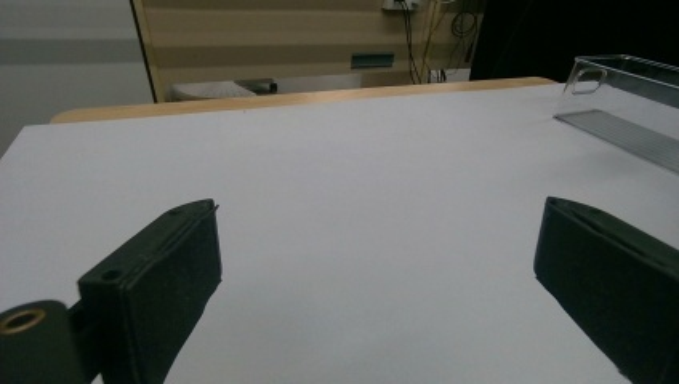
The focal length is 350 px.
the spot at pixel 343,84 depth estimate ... 62.5 inches
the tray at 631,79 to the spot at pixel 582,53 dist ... 41.1 inches
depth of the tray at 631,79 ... 13.9 inches
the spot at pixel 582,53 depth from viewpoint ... 46.3 inches
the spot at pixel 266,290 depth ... 7.4 inches
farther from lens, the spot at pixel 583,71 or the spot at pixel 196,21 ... The spot at pixel 196,21
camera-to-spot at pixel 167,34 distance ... 47.0 inches
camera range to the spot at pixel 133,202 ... 9.5 inches
